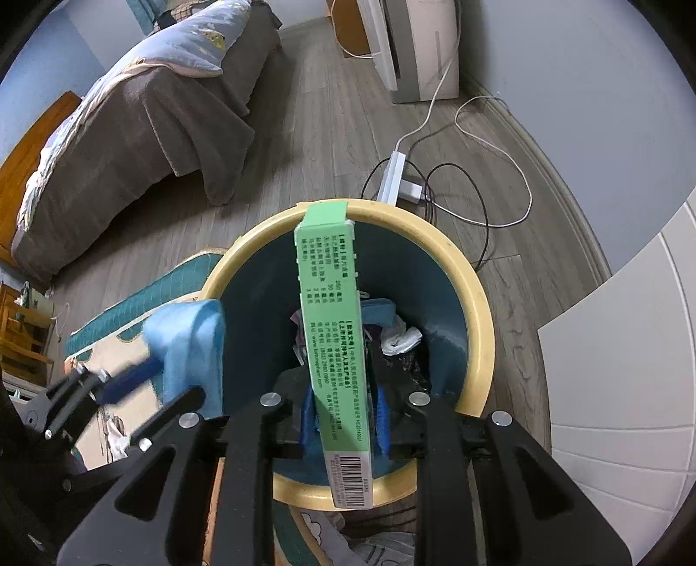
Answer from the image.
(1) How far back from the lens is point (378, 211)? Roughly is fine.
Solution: About 22 centimetres.
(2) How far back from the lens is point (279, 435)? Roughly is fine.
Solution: About 7 centimetres.
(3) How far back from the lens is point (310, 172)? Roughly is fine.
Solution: About 65 centimetres.
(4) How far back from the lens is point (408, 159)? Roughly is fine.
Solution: About 59 centimetres.
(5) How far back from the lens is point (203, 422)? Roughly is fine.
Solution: About 6 centimetres.
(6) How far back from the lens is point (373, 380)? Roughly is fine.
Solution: About 9 centimetres.
